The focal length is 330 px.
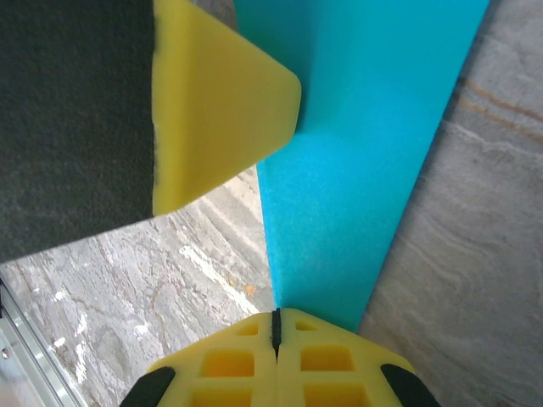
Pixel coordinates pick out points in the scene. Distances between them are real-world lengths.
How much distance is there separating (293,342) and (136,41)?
0.063 metres

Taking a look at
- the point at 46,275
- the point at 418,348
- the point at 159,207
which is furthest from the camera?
the point at 46,275

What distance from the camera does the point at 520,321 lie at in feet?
0.203

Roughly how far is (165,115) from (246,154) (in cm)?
2.1

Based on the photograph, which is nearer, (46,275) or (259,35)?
(259,35)

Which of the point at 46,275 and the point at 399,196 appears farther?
the point at 46,275

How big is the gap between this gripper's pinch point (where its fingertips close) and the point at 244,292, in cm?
1.7

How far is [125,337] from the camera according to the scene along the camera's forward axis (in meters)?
0.160

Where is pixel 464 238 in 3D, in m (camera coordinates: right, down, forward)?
(0.038, 0.007, 0.065)

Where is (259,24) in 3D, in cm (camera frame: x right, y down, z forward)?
(-0.3, -4.4, 8.1)

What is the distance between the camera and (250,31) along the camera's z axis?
0.273 feet

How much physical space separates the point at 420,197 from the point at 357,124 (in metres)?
0.020

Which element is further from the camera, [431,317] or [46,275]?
[46,275]

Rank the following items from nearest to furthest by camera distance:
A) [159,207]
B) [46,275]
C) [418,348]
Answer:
[159,207] < [418,348] < [46,275]

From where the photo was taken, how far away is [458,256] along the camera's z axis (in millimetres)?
66

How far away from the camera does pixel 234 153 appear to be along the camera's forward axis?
62 mm

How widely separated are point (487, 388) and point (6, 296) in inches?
13.70

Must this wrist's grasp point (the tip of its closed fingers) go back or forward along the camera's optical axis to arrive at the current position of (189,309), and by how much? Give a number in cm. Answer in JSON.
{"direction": "forward", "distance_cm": 3.1}

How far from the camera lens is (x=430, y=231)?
2.69 inches

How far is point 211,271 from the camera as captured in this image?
0.113 meters

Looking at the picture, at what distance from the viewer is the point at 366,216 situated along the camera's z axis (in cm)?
7.5

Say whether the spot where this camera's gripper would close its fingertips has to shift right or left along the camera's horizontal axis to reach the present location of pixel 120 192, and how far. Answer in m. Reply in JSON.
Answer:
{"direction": "left", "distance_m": 0.024}

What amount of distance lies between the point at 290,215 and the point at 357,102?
0.032 m

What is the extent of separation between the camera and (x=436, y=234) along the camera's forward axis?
0.068 meters

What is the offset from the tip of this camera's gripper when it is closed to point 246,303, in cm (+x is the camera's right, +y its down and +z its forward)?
(-0.9, -0.4, 1.2)

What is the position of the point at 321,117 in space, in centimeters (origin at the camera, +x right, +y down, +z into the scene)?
(1.1, -2.0, 7.5)

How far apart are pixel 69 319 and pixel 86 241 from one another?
0.071 meters
